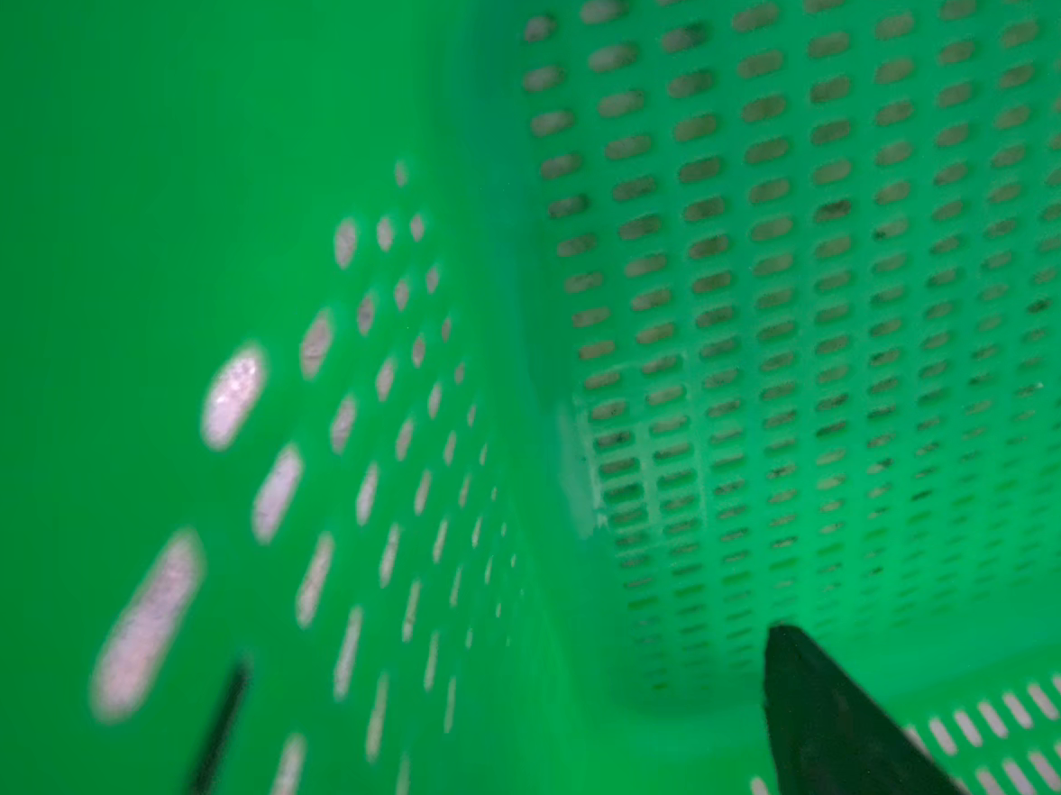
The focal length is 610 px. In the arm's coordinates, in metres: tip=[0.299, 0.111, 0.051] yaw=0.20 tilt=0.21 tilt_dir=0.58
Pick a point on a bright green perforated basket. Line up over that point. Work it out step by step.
Bright green perforated basket: at (858, 150)
Where the gripper would land: (490, 509)
Offset right in the picture ≈ 0.070 m
Offset up in the picture ≈ 0.069 m
Picture right, in the arm's axes = (cos(yaw), sin(yaw)) = (cos(0.20), sin(0.20)) = (0.980, 0.199)
Picture up, in the arm's axes = (-sin(yaw), cos(yaw)) = (-0.199, 0.980)
Move = offset right × picture right + offset up × picture up = 0.070 × (0.980, 0.199) + 0.069 × (-0.199, 0.980) = (0.055, 0.082) m
Goal = tip + move = (0.299, 0.111) + (0.055, 0.082) = (0.354, 0.193) m
Distance to move = √(0.055² + 0.082²) = 0.099 m
Already lined up (within 0.02 m)? 0.099 ≥ 0.02, so no
